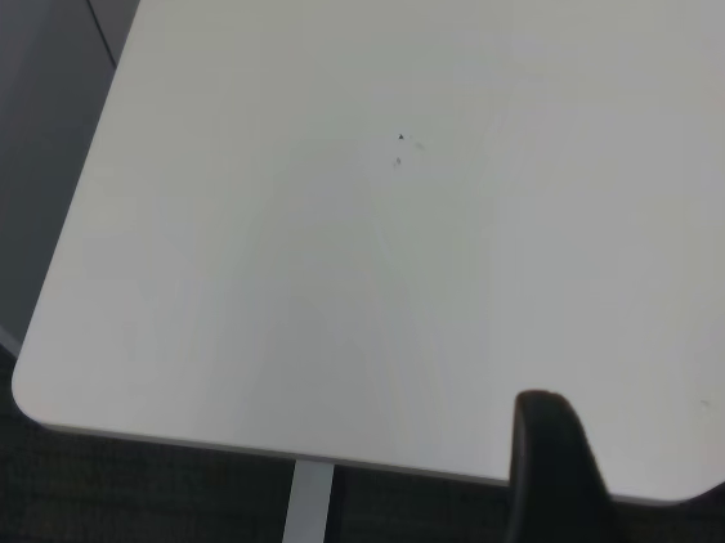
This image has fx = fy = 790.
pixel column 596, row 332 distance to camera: 50.2 cm
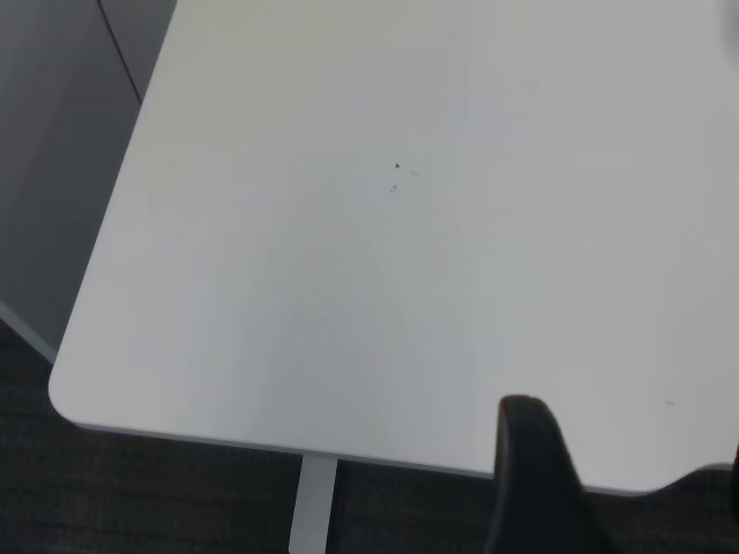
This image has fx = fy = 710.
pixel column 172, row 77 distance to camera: 61.8 cm
